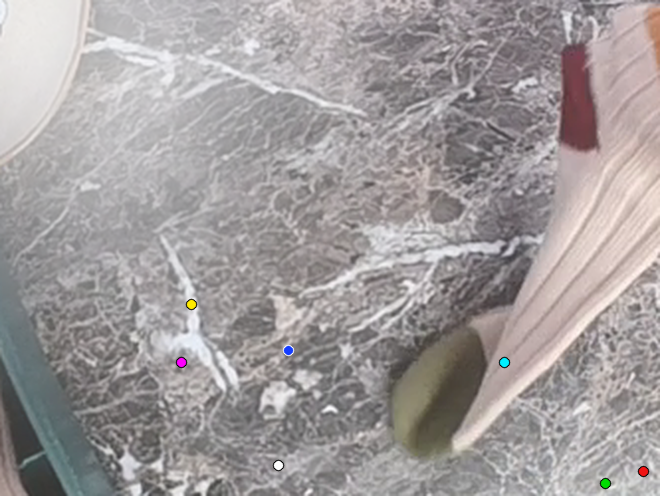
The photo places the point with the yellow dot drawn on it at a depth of 11 inches.
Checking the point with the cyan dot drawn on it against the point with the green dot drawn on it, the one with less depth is the point with the cyan dot drawn on it.
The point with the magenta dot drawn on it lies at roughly 11 inches from the camera.
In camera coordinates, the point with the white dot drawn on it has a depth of 11 inches.
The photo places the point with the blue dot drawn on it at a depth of 11 inches.
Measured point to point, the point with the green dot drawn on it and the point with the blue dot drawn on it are 6 inches apart.
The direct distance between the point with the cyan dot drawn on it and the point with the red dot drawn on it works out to 4 inches.
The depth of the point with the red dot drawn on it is 11 inches.
